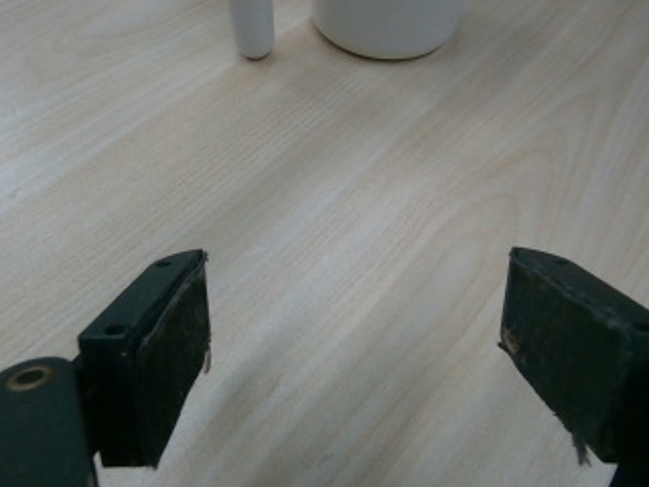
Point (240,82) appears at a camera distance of 188 mm.
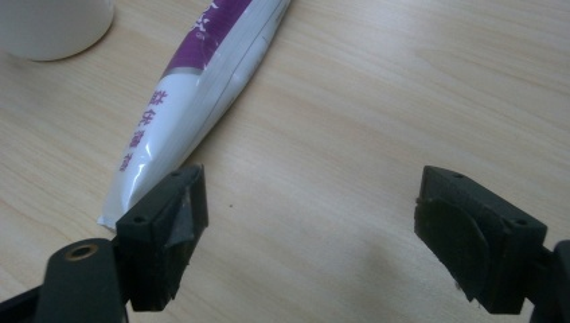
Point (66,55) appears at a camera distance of 174 mm.
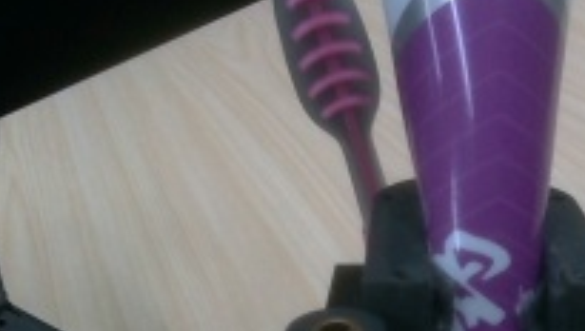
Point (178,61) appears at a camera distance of 483 mm.
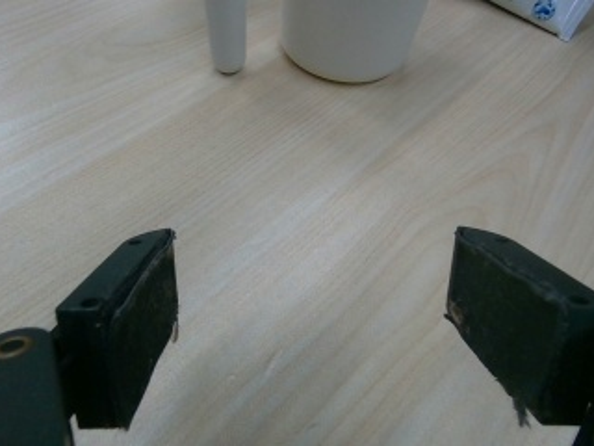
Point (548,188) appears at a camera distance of 182 mm.
